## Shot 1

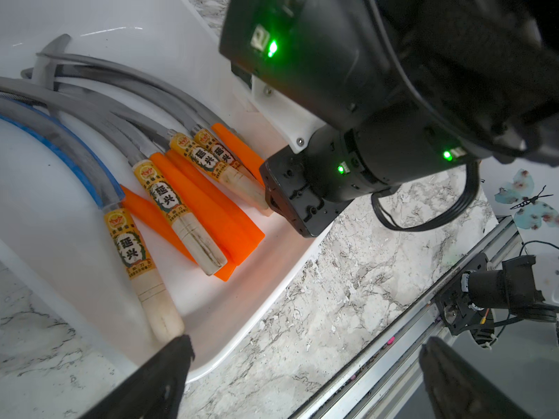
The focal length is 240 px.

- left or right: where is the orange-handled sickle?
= left
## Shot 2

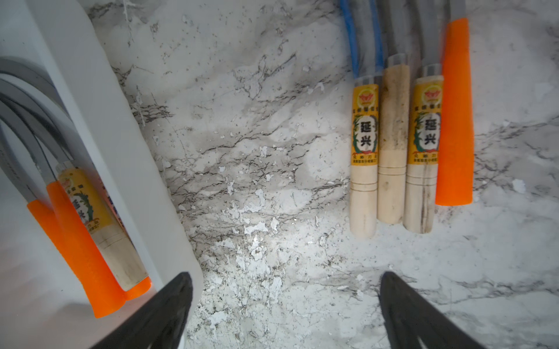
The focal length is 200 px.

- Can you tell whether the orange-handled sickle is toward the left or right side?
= right
